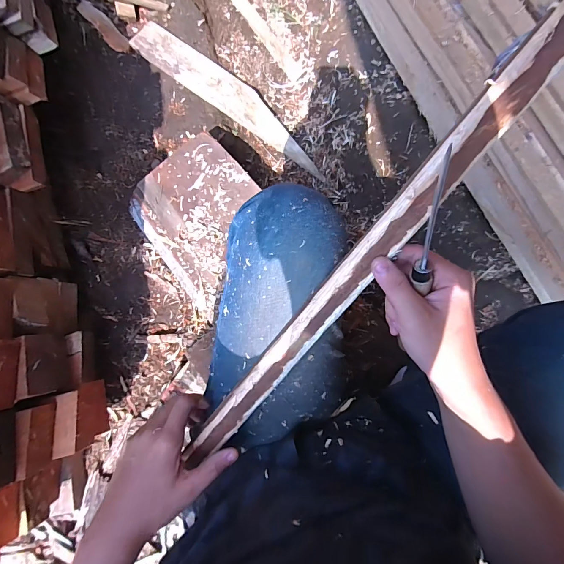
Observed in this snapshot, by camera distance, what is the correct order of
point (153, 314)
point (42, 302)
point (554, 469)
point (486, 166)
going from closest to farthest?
point (554, 469)
point (486, 166)
point (42, 302)
point (153, 314)

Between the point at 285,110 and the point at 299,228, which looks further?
the point at 285,110

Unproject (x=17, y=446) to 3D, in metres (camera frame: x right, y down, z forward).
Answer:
(-0.495, 0.304, 0.648)

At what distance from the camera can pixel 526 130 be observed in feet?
1.959

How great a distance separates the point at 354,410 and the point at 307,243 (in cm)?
25.0

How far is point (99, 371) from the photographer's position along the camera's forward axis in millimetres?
907

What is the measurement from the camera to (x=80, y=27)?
1.042 meters

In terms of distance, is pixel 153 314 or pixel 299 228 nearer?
pixel 299 228

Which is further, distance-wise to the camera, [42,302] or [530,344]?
[42,302]

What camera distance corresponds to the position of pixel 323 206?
12.13 inches

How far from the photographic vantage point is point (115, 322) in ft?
3.052

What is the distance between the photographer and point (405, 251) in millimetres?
276

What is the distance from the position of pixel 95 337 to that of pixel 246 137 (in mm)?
737

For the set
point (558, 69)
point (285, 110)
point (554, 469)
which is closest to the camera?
point (558, 69)

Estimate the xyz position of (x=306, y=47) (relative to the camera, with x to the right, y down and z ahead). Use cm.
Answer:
(7.7, -75.4, 99.6)

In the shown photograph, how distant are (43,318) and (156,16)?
0.989 metres

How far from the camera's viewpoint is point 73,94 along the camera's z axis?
1.013 meters

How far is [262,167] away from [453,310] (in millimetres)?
877

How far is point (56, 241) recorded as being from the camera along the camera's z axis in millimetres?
897

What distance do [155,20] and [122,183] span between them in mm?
558

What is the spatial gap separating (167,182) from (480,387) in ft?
2.746

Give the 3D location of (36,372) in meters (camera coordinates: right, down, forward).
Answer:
(-0.505, 0.182, 0.699)

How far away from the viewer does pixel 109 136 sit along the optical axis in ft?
3.287
